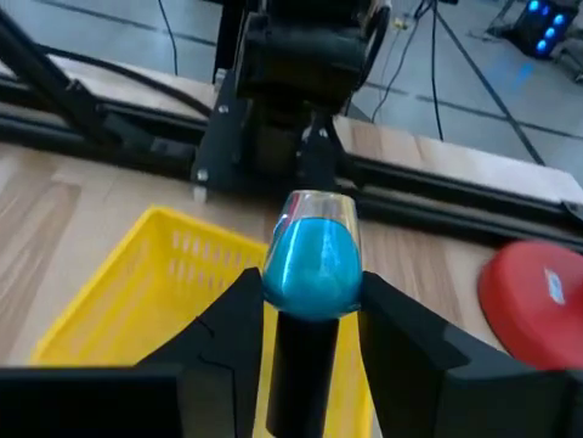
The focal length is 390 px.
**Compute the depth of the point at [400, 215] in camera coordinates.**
36.8 cm or so.

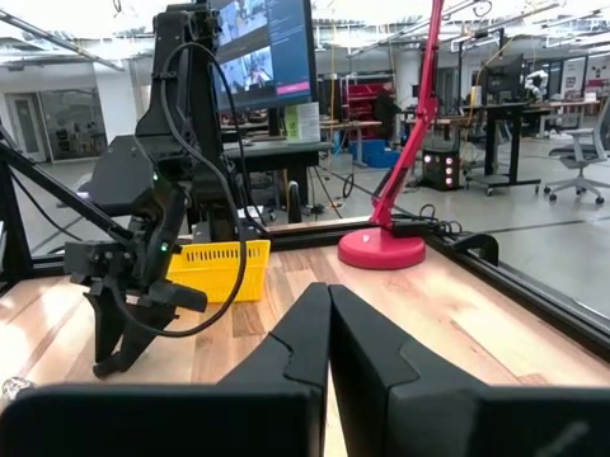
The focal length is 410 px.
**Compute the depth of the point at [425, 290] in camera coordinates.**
58.3 cm or so.

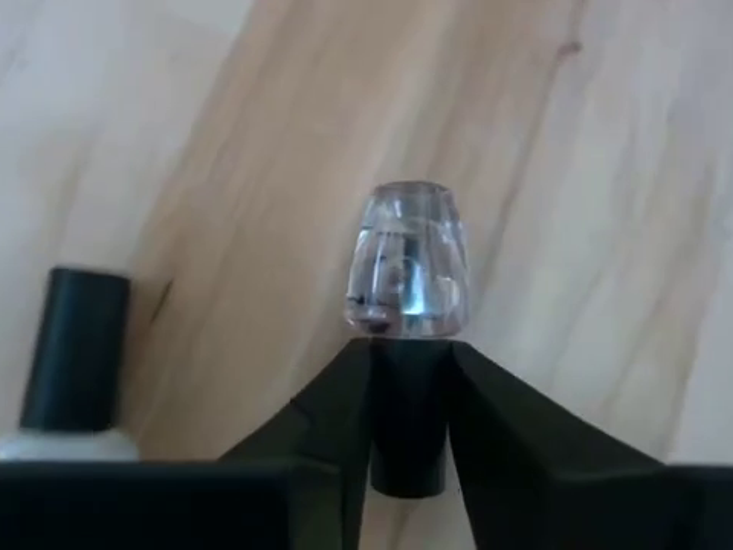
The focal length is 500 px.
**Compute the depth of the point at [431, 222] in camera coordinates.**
10.0 cm or so.

